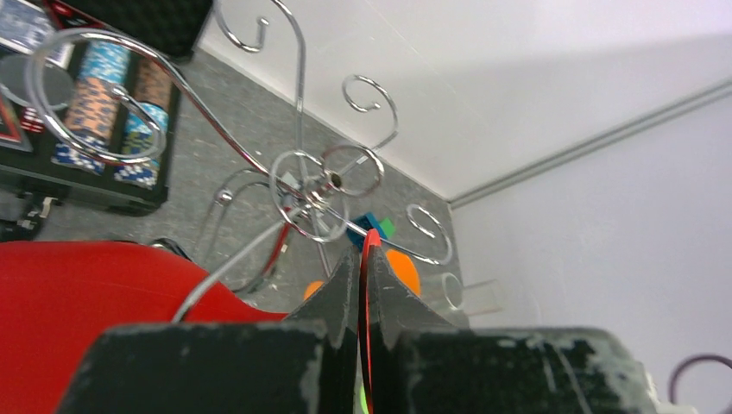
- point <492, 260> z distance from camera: 1.005 m
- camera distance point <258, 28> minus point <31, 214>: 0.280 m
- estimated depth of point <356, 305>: 0.090 m
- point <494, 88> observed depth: 0.773 m
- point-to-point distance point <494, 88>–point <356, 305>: 0.779 m
